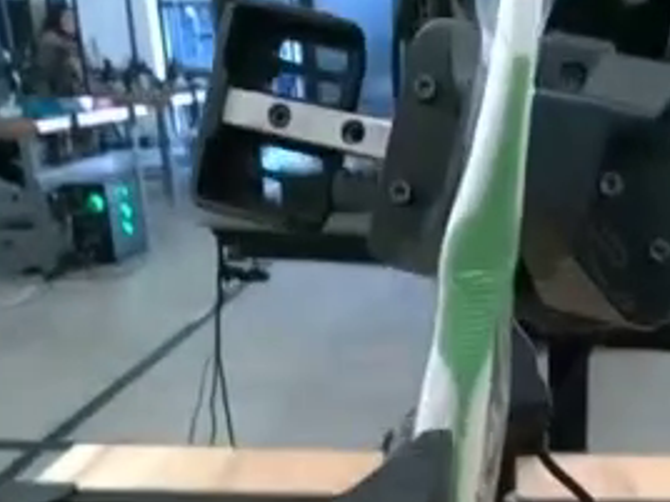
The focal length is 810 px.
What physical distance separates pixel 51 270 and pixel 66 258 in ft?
0.477

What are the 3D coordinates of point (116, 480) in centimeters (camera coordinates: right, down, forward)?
(-17.6, 19.0, 70.0)

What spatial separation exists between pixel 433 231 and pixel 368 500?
0.382 ft

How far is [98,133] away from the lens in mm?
5562

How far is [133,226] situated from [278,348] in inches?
83.55

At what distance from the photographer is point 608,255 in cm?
17.4

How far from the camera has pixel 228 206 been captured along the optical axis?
23.6cm

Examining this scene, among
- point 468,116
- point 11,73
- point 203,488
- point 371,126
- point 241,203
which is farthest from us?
point 11,73

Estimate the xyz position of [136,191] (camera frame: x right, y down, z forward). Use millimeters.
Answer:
(-1170, -353, 5308)

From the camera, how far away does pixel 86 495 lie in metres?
0.662

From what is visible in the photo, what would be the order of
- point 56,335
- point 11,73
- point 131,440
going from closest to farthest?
1. point 131,440
2. point 56,335
3. point 11,73

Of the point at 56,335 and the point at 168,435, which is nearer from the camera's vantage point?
the point at 168,435

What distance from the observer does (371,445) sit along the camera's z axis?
254.2 centimetres

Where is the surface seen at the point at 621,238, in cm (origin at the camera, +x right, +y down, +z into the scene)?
(6.6, -0.3, 17.8)

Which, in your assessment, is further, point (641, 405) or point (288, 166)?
point (641, 405)

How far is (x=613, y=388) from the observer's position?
2.741m

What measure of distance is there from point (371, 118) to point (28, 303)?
4568mm

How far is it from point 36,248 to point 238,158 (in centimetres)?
512.5

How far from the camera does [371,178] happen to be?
0.731 feet

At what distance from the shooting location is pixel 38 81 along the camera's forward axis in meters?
5.459

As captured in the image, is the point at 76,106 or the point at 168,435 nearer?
the point at 168,435

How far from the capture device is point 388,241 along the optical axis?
19.9cm

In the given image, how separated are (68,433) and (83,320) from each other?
1300mm
